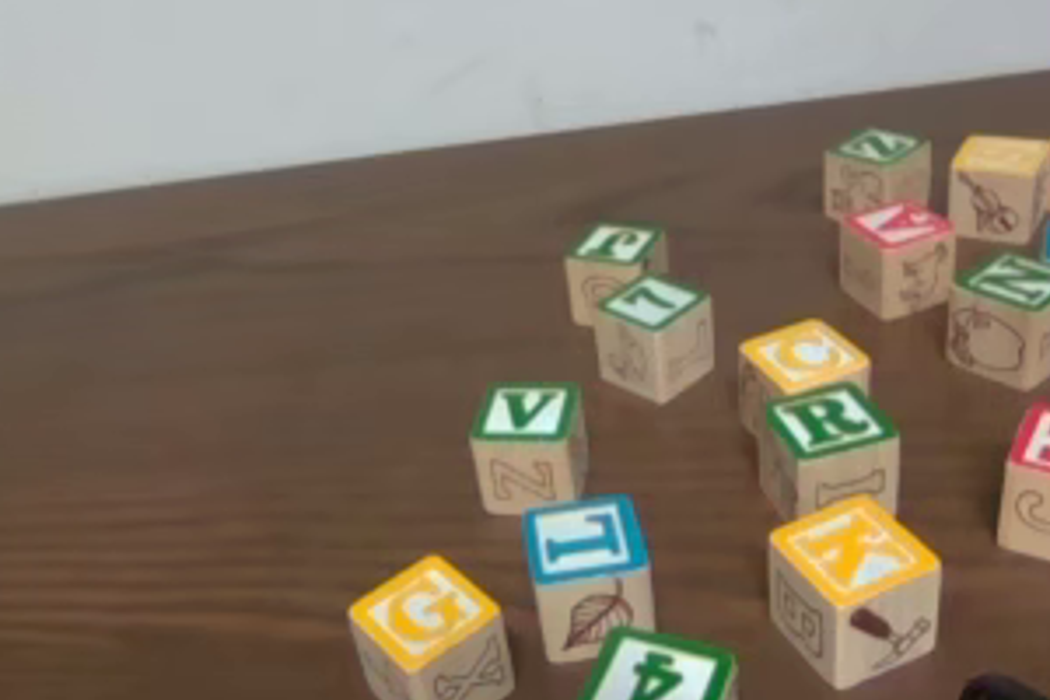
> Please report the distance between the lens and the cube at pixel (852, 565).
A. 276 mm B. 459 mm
A
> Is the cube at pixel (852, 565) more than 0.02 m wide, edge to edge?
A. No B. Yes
B
